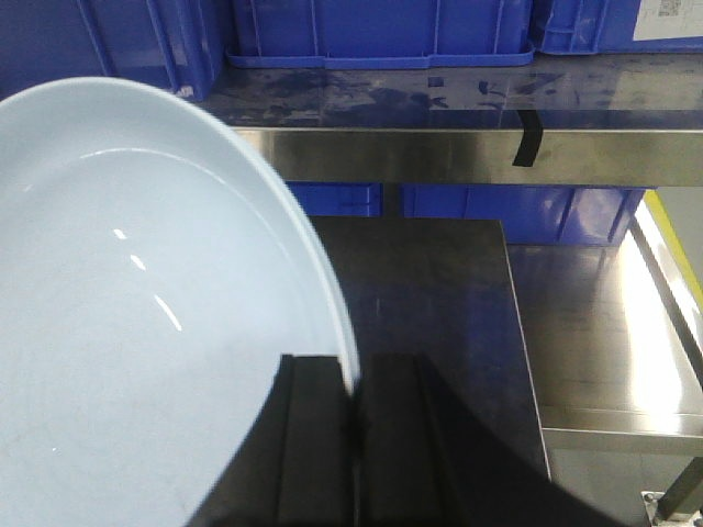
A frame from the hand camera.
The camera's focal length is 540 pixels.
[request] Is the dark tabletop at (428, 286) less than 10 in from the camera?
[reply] Nope.
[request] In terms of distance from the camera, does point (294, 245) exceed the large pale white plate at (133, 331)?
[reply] Nope.
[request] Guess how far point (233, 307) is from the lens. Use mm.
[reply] It's roughly 162 mm from the lens.
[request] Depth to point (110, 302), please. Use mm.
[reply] Somewhere near 176 mm.
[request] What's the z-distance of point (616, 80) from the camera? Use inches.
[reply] The depth is 22.4 in.
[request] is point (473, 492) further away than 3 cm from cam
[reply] Yep.
